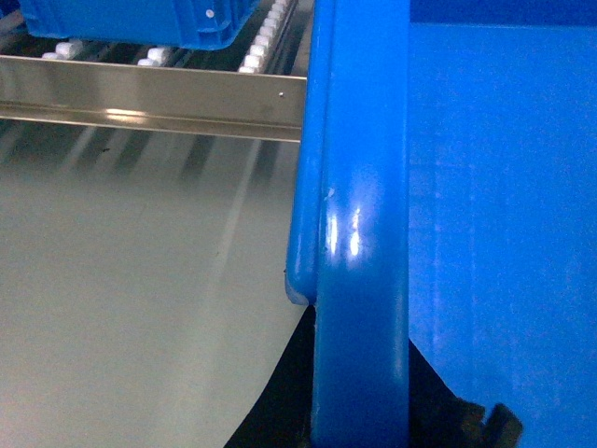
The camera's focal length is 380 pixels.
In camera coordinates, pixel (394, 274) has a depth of 6.5 cm.
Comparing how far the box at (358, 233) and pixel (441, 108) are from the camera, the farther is pixel (441, 108).
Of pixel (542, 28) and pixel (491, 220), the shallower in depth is pixel (491, 220).
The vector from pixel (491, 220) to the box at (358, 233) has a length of 18.9 cm.
